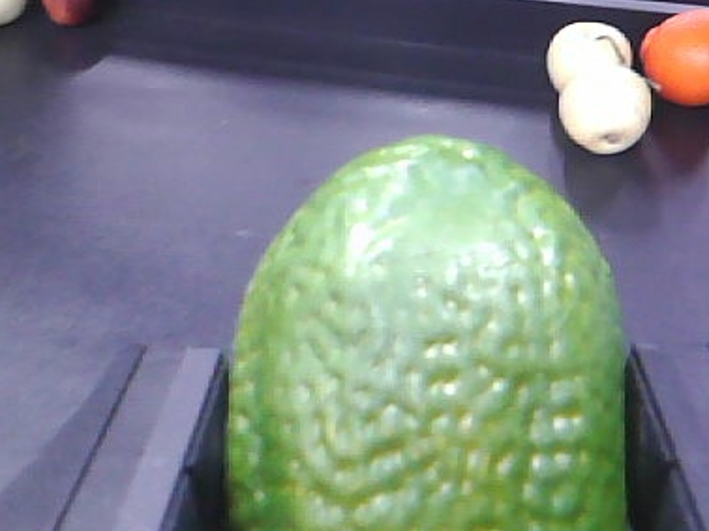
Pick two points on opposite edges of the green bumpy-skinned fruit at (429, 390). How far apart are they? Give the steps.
Real size: about 4.8 cm
Edges: (229, 390), (623, 390)
Size in the image = 623 - 229 = 394 px
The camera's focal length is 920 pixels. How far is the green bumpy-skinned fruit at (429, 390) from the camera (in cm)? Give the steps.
Distance = focal length * real size / size in the image = 920 * 4.8 / 394 = 11.2 cm
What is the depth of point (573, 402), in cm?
10.6
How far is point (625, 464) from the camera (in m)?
0.109
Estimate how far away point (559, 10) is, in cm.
99.6
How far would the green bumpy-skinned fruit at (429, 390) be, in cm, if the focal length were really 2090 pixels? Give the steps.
Distance = focal length * real size / size in the image = 2090 * 4.8 / 394 = 25.5 cm
